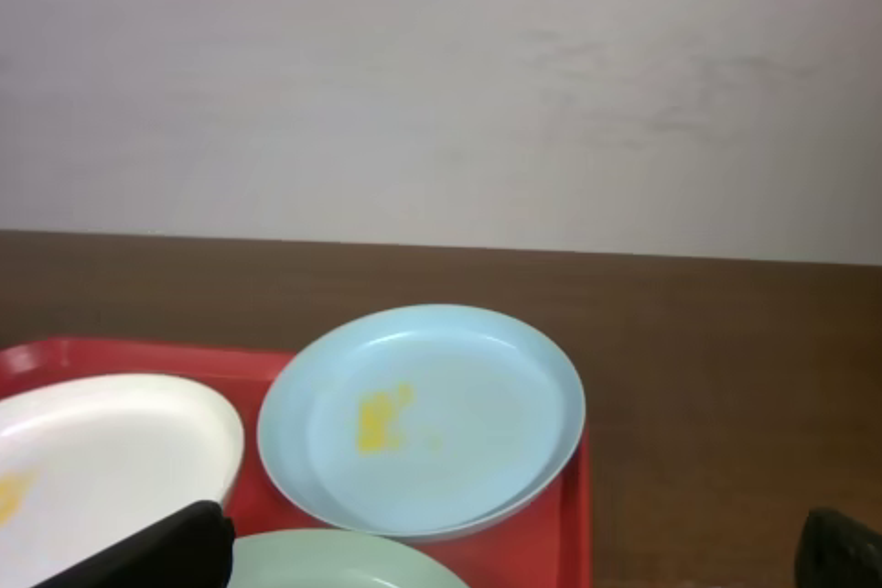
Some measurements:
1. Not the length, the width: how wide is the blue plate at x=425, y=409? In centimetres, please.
18.4 centimetres
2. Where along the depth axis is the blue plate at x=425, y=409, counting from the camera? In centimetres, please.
36.8 centimetres
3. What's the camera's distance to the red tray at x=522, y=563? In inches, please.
11.2 inches
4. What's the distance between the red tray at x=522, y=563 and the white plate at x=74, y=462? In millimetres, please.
258 millimetres
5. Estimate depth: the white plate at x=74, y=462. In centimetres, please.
33.1 centimetres
